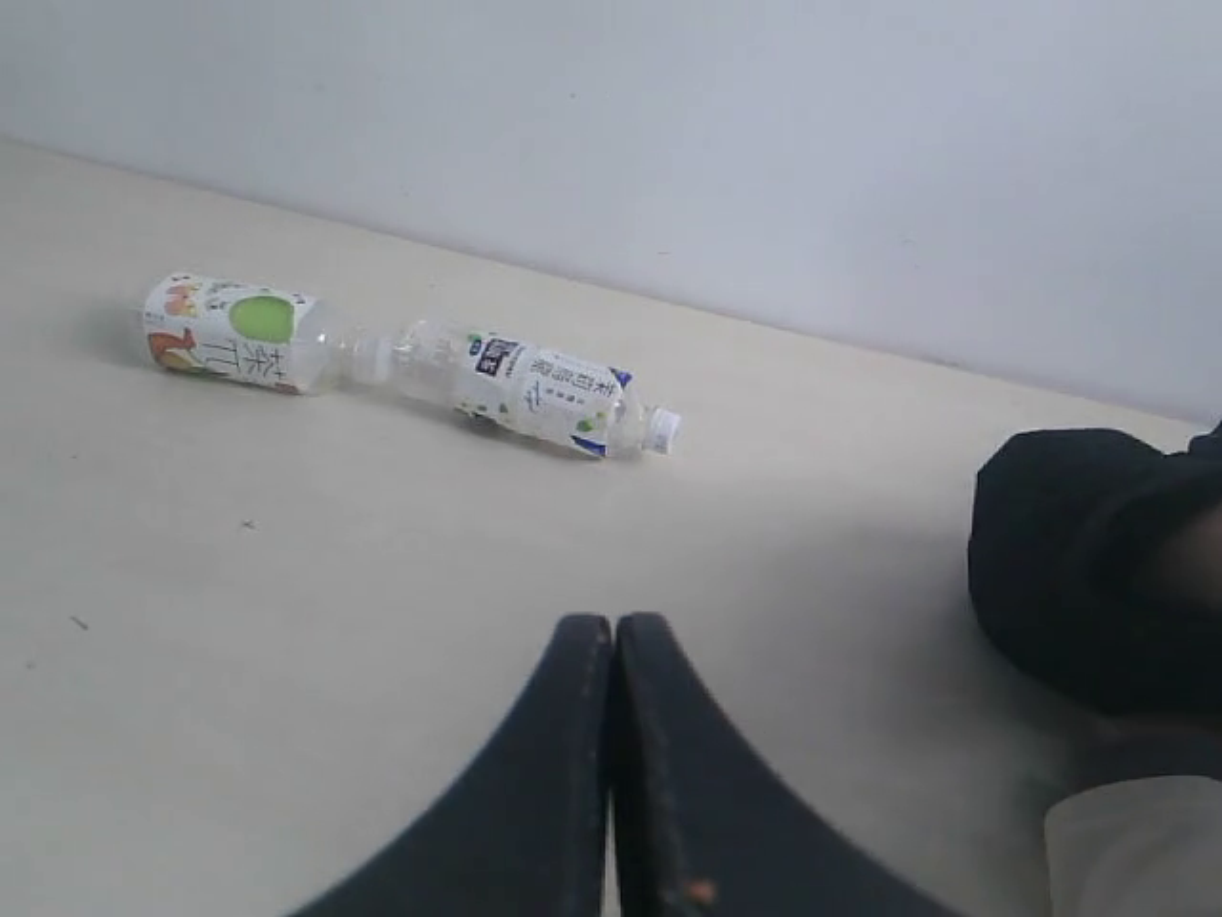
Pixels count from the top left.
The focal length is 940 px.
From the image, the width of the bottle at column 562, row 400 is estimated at 0.060 m.
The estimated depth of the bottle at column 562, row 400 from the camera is 0.641 m.
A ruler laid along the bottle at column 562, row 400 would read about 0.241 m.
